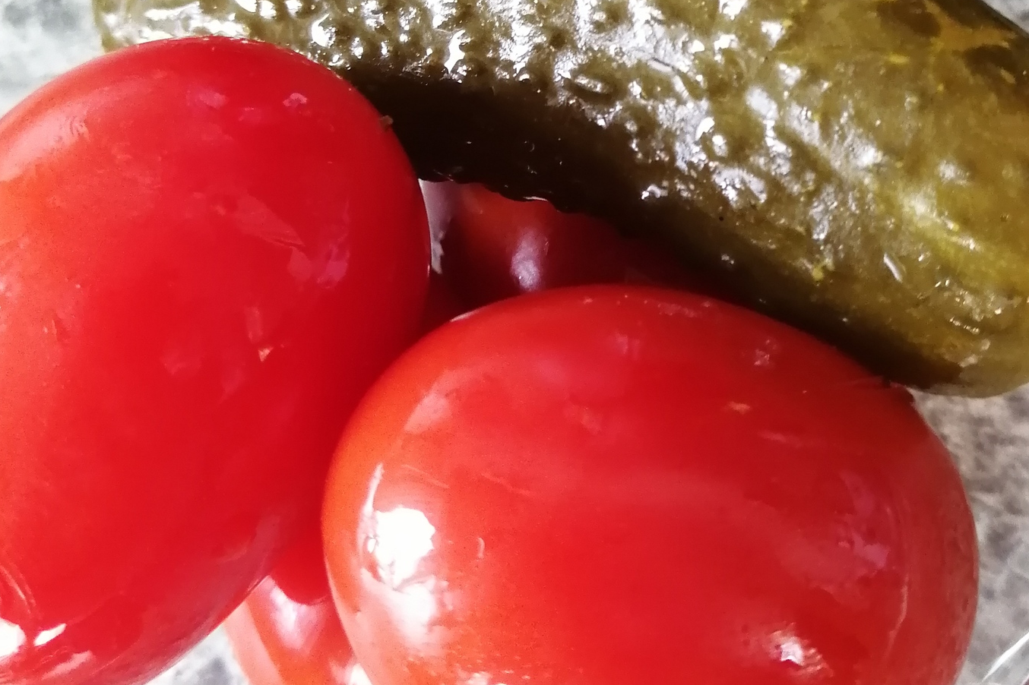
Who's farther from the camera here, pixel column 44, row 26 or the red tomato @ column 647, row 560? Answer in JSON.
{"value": "pixel column 44, row 26"}
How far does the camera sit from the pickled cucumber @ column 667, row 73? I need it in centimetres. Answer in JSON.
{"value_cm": 21.9}
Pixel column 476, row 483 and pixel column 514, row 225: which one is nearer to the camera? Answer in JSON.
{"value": "pixel column 476, row 483"}
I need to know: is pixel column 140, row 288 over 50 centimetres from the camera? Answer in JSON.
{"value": false}
